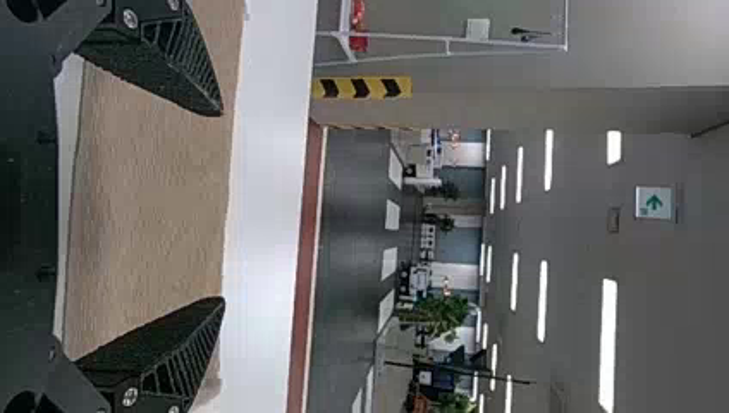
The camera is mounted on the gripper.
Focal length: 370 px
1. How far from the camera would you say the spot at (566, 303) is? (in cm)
approximately 492 centimetres
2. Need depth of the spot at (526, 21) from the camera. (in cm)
approximately 204 centimetres
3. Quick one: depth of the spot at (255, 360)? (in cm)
approximately 50 centimetres
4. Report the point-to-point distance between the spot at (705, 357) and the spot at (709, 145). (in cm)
approximately 134 centimetres
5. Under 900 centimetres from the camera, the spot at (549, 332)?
yes
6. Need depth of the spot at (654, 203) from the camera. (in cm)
approximately 266 centimetres
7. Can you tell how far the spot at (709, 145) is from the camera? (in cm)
approximately 239 centimetres
